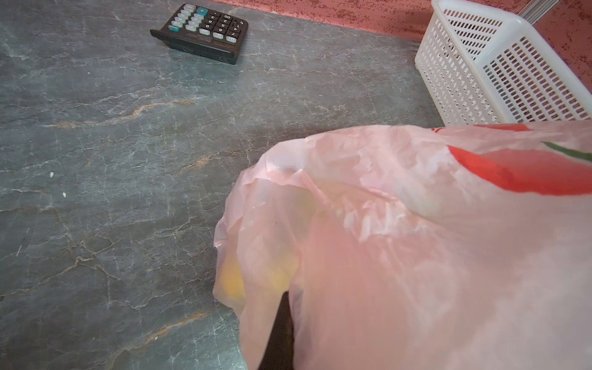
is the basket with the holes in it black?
no, it's white
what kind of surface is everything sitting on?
it's a dark grey surface with a marble-like pattern of lighter veins.
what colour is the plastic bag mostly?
pale pink
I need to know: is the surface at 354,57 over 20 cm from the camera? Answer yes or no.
yes
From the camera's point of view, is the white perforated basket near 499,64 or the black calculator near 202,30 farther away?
the white perforated basket
